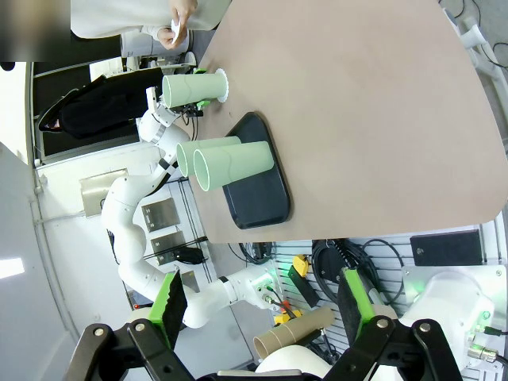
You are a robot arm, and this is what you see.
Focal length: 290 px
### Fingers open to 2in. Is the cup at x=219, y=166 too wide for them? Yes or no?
Yes

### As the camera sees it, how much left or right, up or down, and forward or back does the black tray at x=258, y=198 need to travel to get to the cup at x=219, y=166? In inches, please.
Left by 3.0in, then up by 2.5in, then back by 7.3in

